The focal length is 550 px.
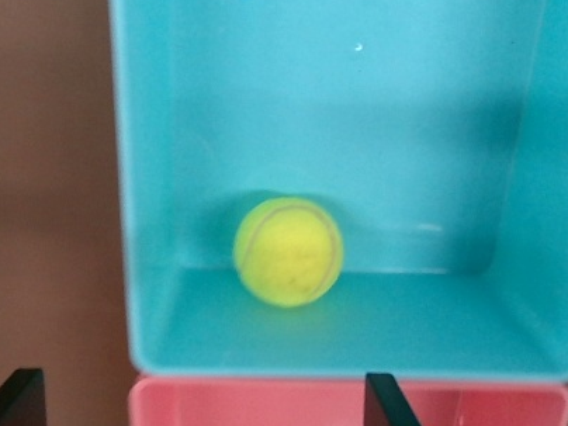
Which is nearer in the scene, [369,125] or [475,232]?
[369,125]

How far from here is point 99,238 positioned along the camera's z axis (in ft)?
1.162

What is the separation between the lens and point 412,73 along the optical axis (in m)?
0.328

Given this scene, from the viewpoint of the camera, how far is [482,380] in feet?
0.976

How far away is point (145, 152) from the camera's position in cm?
27.5

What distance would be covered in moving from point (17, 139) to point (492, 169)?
299mm

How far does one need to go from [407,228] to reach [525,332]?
0.301 feet

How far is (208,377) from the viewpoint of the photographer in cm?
28.4

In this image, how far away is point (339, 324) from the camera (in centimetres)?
32.6

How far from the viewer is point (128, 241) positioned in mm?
264

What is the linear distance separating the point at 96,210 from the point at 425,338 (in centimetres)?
21.6

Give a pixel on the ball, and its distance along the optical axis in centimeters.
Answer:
(287, 252), 31.1 centimeters

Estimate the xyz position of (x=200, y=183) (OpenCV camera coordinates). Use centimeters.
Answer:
(-5.4, -1.9, 34.4)

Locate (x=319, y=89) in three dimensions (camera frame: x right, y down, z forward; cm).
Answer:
(2.1, -7.5, 32.7)

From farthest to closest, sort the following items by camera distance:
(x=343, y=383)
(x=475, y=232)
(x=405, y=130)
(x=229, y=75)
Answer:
(x=475, y=232), (x=405, y=130), (x=229, y=75), (x=343, y=383)

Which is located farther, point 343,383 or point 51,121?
point 51,121

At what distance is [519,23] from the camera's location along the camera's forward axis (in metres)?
0.321
